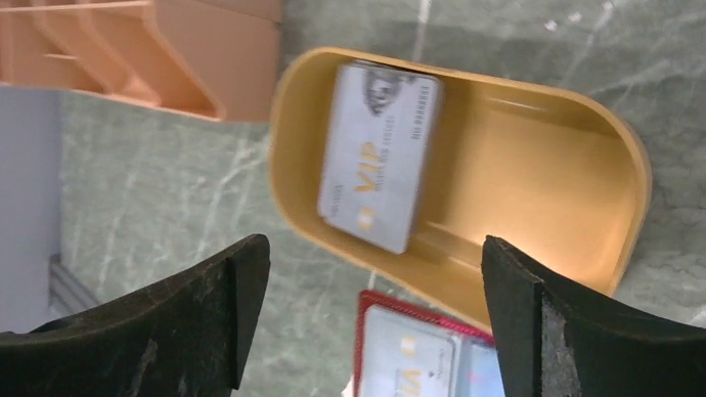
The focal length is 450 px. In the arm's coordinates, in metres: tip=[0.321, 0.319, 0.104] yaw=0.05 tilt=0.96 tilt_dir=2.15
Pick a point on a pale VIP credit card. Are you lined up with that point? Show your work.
Pale VIP credit card: pixel (385, 97)
Going straight down, the gripper lands at: (489, 217)
Offset right in the picture ≈ -0.042 m
Offset up in the picture ≈ 0.059 m
Picture right, in the arm's axes = (cos(yaw), sin(yaw)) = (cos(0.05), sin(0.05)) = (0.999, 0.050)
Picture up, in the arm's axes = (-sin(yaw), cos(yaw)) = (-0.050, 0.999)
Move = offset right × picture right + offset up × picture up = -0.042 × (0.999, 0.050) + 0.059 × (-0.050, 0.999) = (-0.045, 0.057) m
New position = tip + move = (0.321, 0.319) + (-0.045, 0.057) = (0.276, 0.376) m
Distance to move = √((-0.045)² + 0.057²) = 0.073 m
Lined up (within 0.02 m)? 0.073 ≥ 0.02, so no
